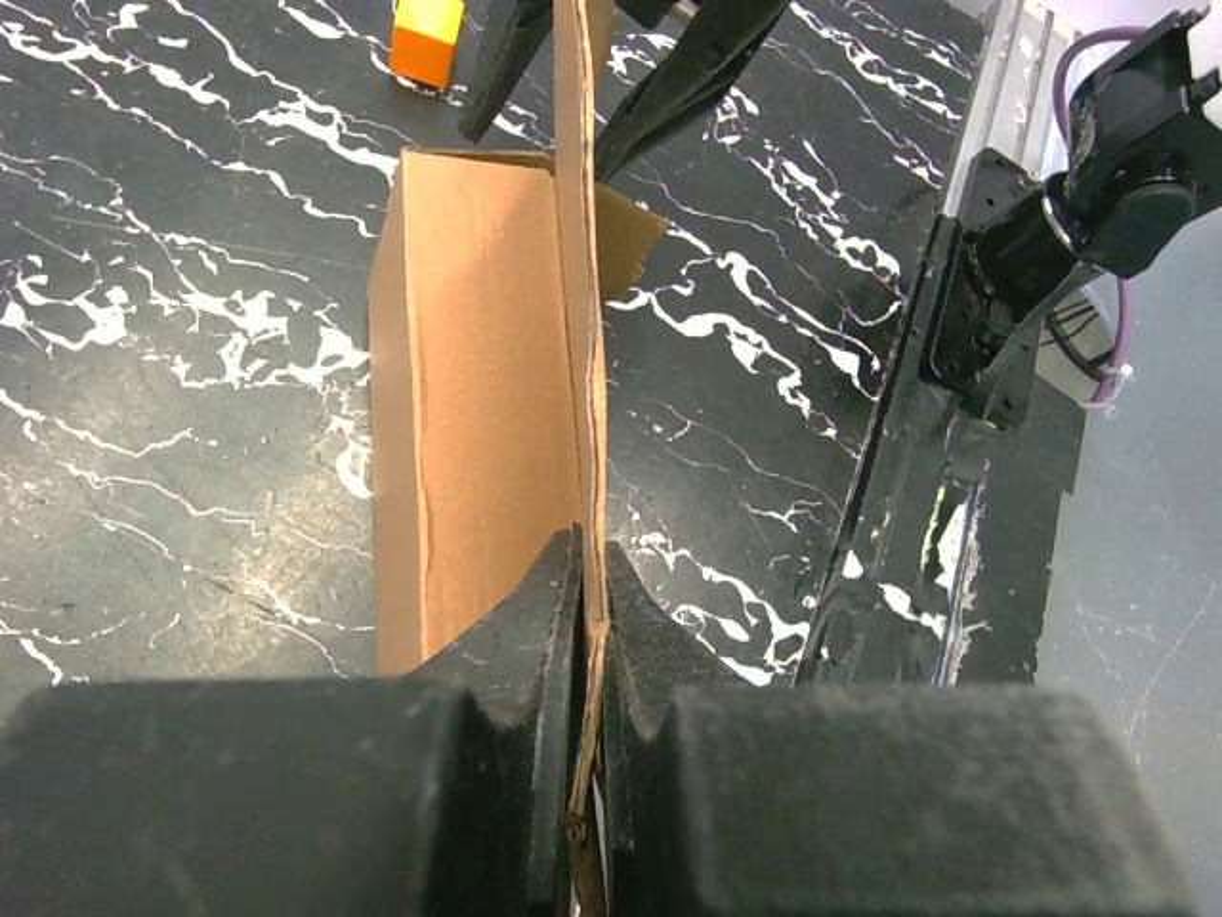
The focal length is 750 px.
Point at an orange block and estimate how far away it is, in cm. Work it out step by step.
Position in the image: (428, 44)
Endpoints: (391, 35), (455, 47)
Apparent size = √((455 − 391)² + (47 − 35)²) = 65 px
True size ≈ 3.0 cm
Distance = focal length × true size ÷ apparent size = 750 × 3.0 ÷ 65 = 34.6 cm
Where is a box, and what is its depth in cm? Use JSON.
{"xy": [482, 383], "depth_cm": 21.7}
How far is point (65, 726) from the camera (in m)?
0.032
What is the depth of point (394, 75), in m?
0.362
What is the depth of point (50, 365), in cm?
27.0
